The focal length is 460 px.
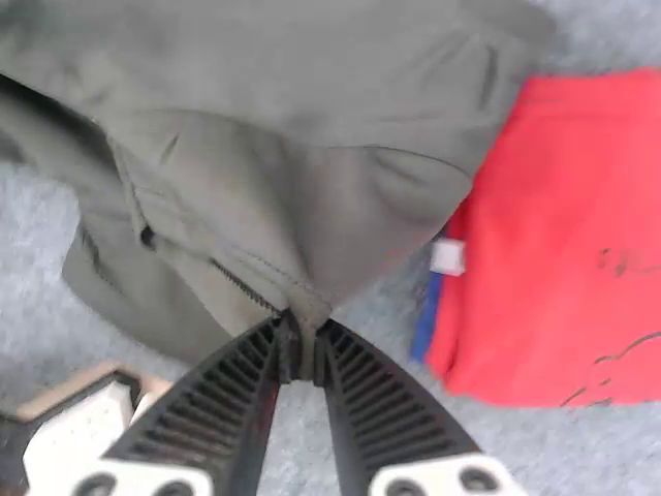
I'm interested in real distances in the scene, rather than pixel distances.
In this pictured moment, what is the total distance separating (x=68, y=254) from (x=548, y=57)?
25.7 centimetres

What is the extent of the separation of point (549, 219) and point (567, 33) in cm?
9.8

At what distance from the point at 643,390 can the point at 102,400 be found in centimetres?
28.7

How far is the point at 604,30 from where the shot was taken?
23.3 cm

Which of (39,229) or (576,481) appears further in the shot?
(576,481)

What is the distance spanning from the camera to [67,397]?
253 millimetres

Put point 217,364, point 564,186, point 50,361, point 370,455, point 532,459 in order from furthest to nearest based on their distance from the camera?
point 532,459 > point 50,361 > point 564,186 > point 217,364 > point 370,455

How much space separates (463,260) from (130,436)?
162mm

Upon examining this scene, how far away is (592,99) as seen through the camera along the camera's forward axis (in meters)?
0.20

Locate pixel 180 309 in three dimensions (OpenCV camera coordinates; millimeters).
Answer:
(-78, 30, 227)

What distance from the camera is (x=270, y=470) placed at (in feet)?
0.91

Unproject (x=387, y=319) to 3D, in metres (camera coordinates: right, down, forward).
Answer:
(0.027, 0.040, 0.261)

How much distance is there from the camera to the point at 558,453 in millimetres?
302

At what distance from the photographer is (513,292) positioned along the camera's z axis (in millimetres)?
214

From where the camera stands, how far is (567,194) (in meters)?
0.21

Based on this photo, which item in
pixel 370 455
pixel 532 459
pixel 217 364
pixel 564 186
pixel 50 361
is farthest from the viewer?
pixel 532 459

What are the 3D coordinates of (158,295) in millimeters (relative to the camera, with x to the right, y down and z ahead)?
(-88, 23, 227)

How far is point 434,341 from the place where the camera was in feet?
0.73

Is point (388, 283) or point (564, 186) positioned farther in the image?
point (388, 283)

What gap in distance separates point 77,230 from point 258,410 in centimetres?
17.6

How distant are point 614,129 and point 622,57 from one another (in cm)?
6.7

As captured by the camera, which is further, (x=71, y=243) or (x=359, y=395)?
(x=71, y=243)

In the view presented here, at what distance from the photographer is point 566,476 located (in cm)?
30.8
